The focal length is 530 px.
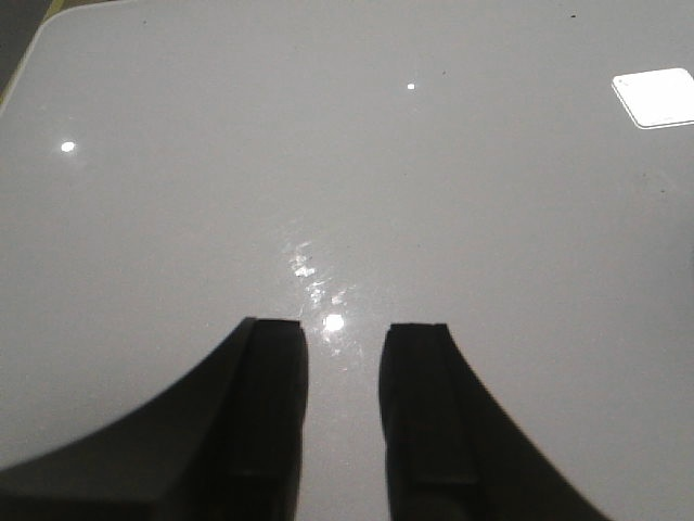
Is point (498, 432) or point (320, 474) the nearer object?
point (498, 432)

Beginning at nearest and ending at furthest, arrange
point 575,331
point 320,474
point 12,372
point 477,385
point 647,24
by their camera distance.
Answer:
point 477,385
point 320,474
point 575,331
point 12,372
point 647,24

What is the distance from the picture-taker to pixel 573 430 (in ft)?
1.026

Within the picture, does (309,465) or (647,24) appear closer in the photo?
(309,465)

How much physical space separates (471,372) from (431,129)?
411mm

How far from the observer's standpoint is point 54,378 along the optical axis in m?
0.370

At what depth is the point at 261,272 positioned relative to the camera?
406 millimetres

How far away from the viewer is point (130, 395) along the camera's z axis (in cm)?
35.6

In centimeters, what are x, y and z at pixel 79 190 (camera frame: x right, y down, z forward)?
(-24.3, -4.1, 48.5)

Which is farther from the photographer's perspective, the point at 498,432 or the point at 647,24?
the point at 647,24

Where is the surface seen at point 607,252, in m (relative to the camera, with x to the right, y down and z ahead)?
(0.187, 0.011, 0.385)

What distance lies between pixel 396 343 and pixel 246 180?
1.258 feet

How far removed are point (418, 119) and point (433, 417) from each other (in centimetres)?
43.7

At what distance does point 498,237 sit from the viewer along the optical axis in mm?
404

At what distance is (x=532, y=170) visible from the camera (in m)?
0.441

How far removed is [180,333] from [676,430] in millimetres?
319

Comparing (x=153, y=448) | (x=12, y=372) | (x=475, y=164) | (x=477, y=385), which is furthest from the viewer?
(x=475, y=164)

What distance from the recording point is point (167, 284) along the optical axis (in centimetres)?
40.9

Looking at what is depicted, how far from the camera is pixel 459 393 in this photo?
0.091 m

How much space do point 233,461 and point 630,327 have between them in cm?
33.8

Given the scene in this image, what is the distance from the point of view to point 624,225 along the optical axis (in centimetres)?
39.9

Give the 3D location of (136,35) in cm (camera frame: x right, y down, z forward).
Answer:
(-25.4, -24.1, 64.3)

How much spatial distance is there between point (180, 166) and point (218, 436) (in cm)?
44.5
